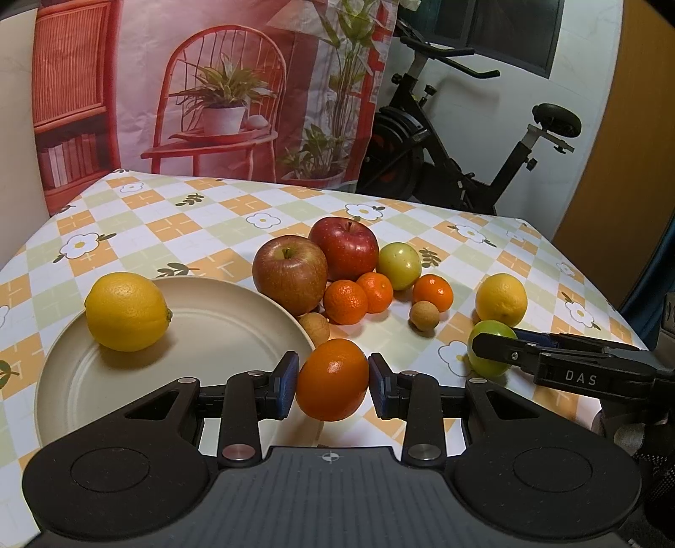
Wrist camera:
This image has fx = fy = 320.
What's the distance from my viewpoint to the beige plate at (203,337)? Maybe 23.5 cm.
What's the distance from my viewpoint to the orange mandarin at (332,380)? Maybe 14.4 cm.
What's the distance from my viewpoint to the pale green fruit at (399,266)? Maybe 31.3 cm.
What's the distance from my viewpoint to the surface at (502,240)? Maybe 51.6 cm.
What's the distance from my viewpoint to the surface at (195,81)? Maybe 67.2 cm.
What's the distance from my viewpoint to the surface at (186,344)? Maybe 22.7 cm.
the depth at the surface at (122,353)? The surface at (122,353) sits about 20.3 cm away.
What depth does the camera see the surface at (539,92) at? Approximately 103.9 cm.
